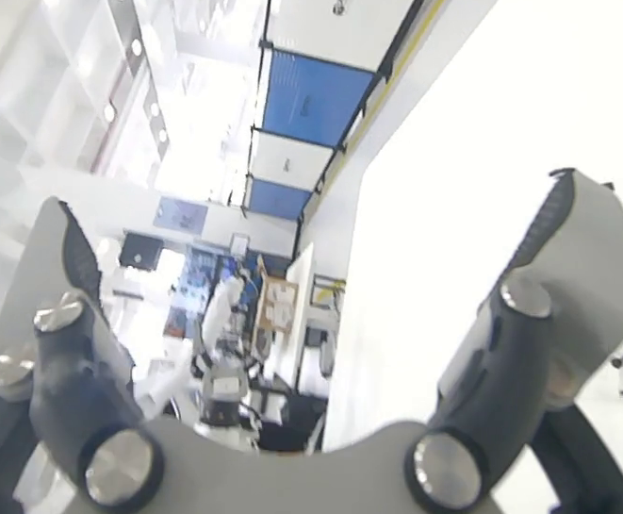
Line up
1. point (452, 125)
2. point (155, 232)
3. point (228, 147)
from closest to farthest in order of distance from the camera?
point (452, 125) → point (155, 232) → point (228, 147)

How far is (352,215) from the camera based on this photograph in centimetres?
361.8

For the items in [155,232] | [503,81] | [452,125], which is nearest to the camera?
[503,81]

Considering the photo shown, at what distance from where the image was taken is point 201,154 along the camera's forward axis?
6738 mm

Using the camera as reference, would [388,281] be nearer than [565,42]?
No

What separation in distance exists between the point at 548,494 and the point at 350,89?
3.445 m

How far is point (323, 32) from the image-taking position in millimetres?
2828

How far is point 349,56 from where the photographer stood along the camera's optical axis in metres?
3.027

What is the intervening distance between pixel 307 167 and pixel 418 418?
4378mm

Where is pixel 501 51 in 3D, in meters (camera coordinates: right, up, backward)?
(0.204, 0.219, -0.422)

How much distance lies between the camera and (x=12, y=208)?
16.193ft

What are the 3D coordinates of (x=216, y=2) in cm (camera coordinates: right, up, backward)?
(-153.0, 422.2, -629.2)

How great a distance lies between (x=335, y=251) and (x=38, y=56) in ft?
17.261

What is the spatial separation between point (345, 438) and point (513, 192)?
504mm

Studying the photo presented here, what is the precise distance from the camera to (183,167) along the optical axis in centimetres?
668.9

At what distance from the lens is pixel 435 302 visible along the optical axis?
49.9cm

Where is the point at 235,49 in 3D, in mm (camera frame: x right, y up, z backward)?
(-1203, 3420, -6398)

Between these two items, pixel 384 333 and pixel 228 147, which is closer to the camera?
pixel 384 333

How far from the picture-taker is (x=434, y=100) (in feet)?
1.952

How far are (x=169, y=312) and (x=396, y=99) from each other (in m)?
4.420

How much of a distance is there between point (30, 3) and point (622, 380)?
6.797 meters

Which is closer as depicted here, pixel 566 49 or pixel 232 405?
pixel 566 49

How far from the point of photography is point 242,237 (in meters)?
5.765
